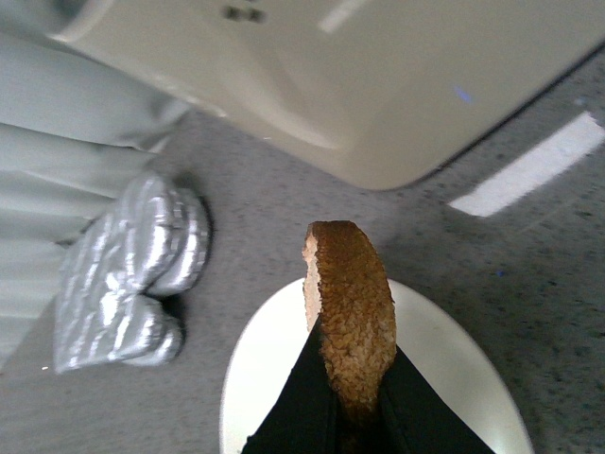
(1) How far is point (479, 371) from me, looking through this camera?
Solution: The depth is 17.3 cm.
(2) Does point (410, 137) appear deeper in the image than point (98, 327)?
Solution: No
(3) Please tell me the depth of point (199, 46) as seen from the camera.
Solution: Around 9.2 cm.
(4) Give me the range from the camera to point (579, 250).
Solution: Around 15.7 cm.
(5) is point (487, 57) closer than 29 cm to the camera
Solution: Yes
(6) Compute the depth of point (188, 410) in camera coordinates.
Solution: Estimated at 31.0 cm.
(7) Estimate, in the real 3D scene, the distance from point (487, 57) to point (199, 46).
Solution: Close to 9.8 cm.
